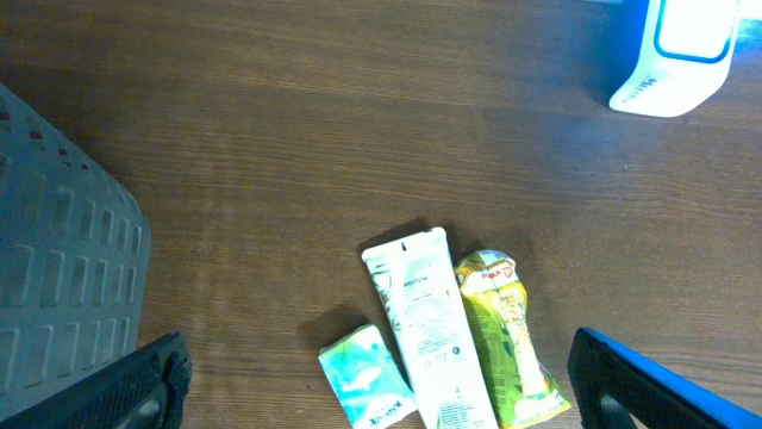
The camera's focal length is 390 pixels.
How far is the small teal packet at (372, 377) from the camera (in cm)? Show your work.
Physical size ≈ 5.0 cm
Endpoints: (339, 396), (395, 365)
Apparent size = sqrt((395 - 339)^2 + (396 - 365)^2) = 64 px
Distance = focal length * physical size / apparent size = 390 * 5.0 / 64 = 30.5 cm
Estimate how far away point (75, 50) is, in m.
0.375
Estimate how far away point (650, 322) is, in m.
0.367
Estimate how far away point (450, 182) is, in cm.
38.0
